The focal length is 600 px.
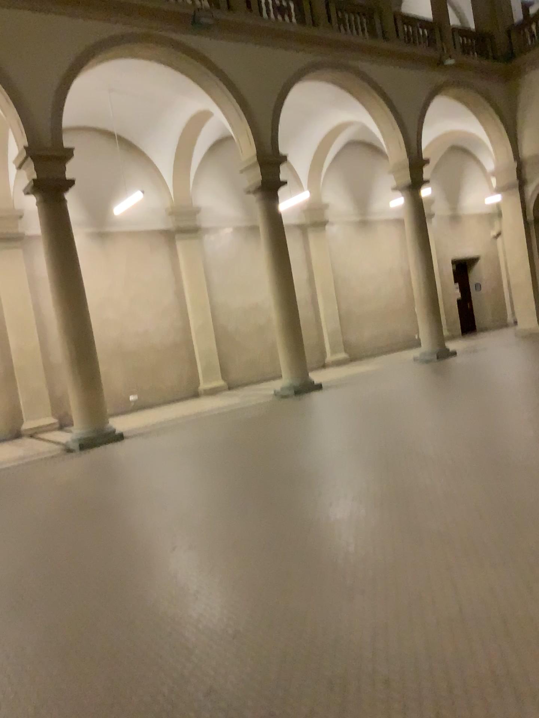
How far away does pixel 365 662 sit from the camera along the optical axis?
249 cm

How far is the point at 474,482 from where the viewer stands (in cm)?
457

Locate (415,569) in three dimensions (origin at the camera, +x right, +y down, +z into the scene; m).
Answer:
(0.81, 1.21, 3.30)

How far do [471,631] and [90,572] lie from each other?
2523 millimetres

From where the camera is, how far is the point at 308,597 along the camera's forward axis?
315 cm

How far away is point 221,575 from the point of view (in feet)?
11.9

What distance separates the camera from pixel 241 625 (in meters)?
2.96

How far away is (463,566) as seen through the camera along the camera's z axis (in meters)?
3.25

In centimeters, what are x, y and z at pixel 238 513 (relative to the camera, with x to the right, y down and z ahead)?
(-24, 130, 478)

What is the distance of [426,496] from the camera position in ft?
14.6

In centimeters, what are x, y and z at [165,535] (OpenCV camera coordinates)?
(-78, 140, 454)

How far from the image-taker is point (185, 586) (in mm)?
3543

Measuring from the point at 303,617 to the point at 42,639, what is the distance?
4.53 feet

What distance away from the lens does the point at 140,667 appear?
2713mm
